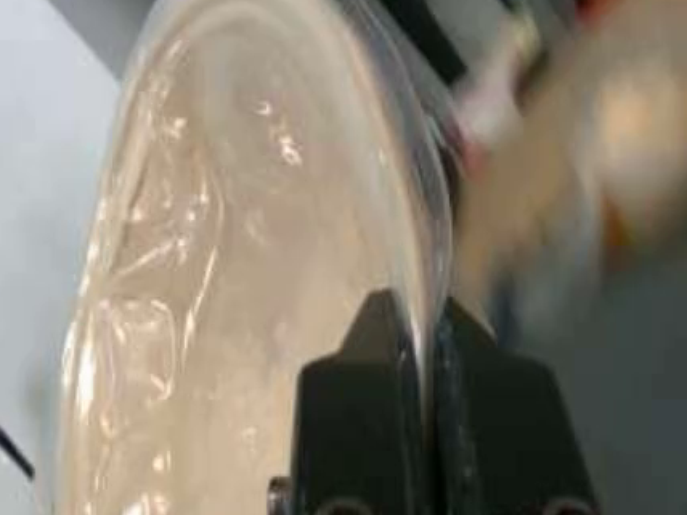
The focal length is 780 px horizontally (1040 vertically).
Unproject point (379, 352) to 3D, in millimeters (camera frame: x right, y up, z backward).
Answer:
(6, -12, -128)

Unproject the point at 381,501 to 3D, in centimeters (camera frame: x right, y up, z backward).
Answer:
(0.5, -2.4, -10.0)

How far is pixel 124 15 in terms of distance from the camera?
91.2cm

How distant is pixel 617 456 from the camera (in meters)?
0.338

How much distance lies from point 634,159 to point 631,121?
0.021m

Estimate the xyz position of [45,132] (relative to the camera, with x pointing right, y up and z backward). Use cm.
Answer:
(-33.2, 10.4, -87.1)

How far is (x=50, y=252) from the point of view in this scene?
3.029 ft

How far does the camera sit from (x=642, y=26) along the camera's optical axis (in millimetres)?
612

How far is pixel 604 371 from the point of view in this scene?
1.253 ft

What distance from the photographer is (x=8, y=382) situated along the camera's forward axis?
100.5cm

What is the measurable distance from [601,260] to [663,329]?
0.286 ft

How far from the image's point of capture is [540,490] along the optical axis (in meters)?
0.101

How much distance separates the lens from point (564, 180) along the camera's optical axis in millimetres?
571

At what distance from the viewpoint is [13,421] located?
3.367 ft

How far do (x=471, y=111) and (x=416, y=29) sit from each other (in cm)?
21.2
